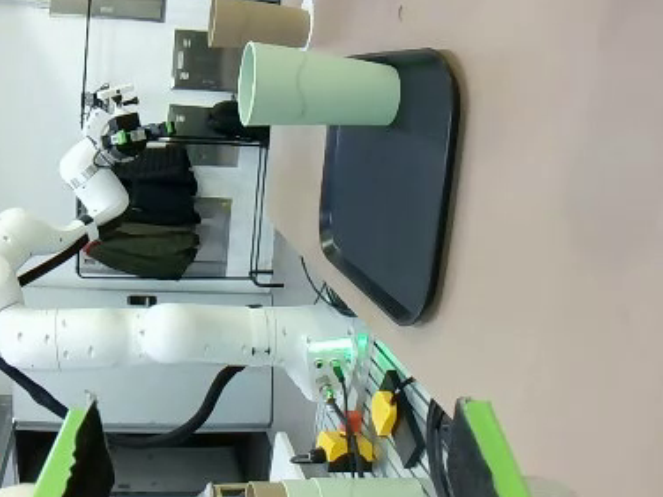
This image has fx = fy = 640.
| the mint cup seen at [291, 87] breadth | 7.2cm |
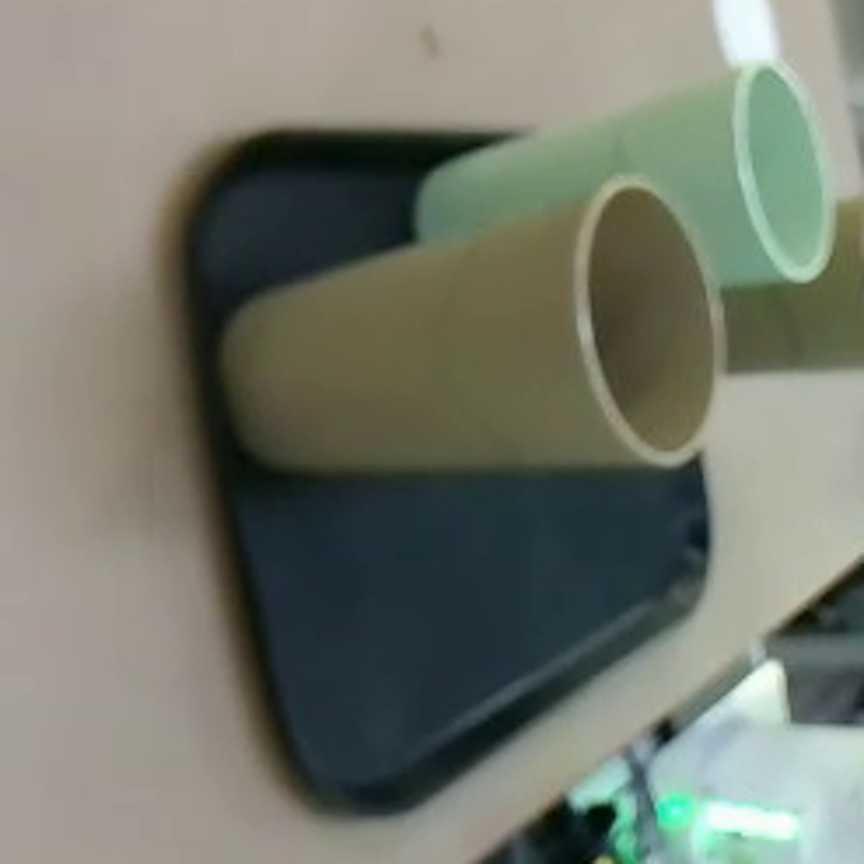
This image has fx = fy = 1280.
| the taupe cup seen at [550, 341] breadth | 7.3cm |
